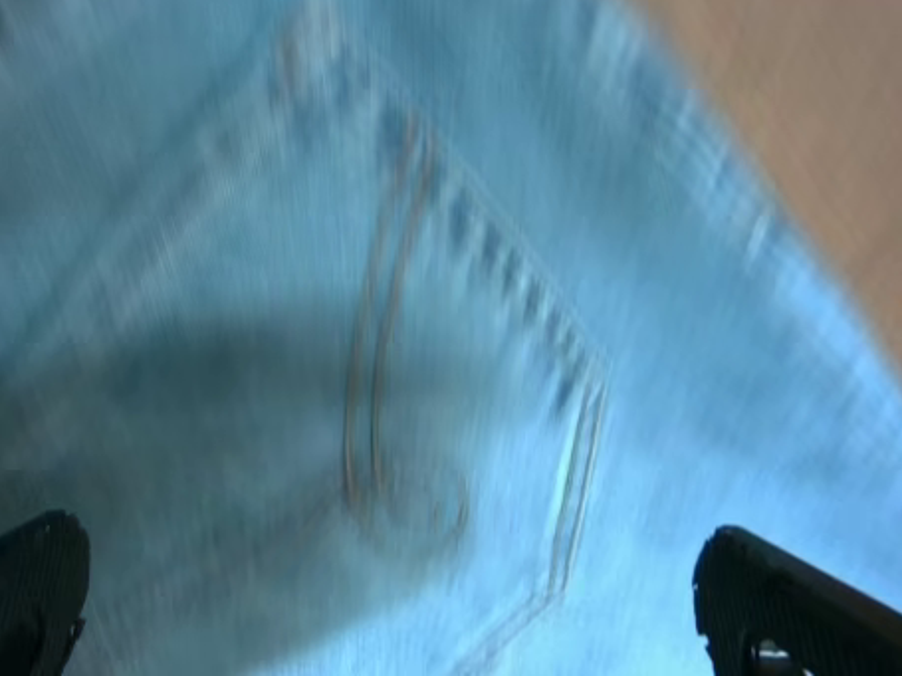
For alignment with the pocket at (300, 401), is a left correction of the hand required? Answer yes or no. Yes
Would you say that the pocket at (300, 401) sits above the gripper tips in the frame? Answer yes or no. Yes
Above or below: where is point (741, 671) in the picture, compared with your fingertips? Below
